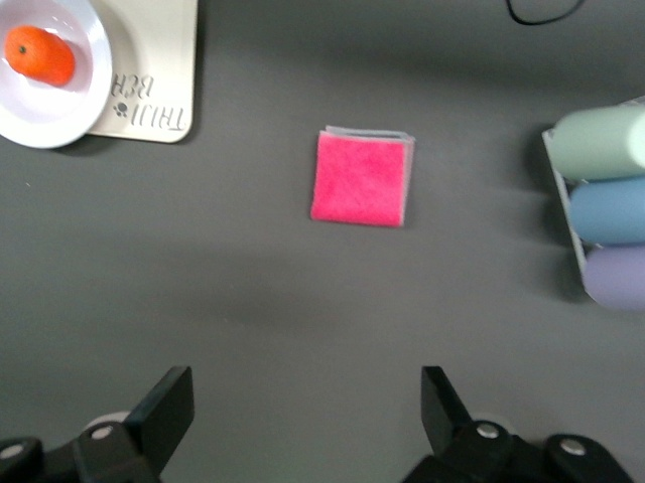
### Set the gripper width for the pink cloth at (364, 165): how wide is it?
11.8 cm

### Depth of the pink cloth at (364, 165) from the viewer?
49.5 cm

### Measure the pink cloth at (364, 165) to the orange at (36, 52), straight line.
43.1 cm

